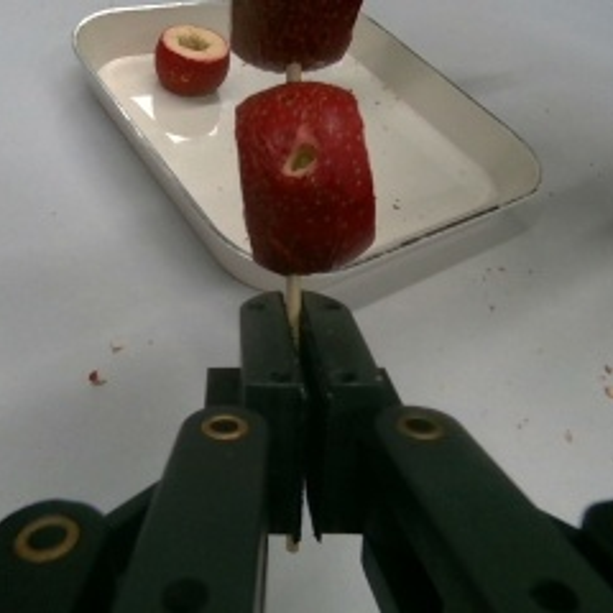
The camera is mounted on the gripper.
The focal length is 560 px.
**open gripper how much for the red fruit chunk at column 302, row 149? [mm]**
Around 19 mm

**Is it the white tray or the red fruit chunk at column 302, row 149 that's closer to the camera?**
The red fruit chunk

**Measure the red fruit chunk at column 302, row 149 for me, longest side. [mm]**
Around 28 mm

